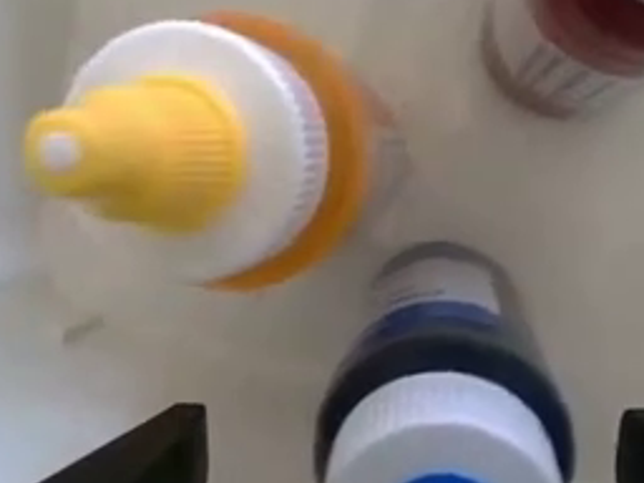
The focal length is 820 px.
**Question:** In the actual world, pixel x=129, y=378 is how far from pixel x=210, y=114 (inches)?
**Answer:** About 4.9 inches apart.

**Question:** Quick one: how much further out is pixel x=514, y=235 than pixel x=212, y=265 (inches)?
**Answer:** Something like 3.7 inches.

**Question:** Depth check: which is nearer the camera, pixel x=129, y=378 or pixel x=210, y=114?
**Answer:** Pixel x=210, y=114, it seems.

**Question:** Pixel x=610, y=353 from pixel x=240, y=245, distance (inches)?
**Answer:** Roughly 4.8 inches.

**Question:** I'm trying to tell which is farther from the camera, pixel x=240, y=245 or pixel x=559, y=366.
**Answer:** Pixel x=559, y=366 sits farther back.

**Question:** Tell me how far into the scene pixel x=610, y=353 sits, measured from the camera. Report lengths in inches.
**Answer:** Around 7.0 inches.

